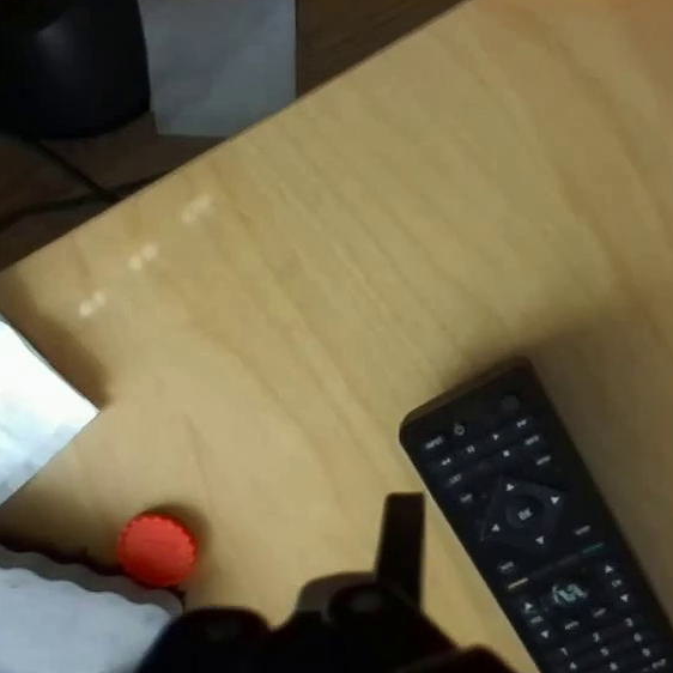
**Which way should the wrist camera pan, right or left, to bring the red disc to the middle of the image?**
Left

**If this photo were rotated 180 degrees, which side of the red disc would the grey block located at 26,614 be on: left or right?**
Right

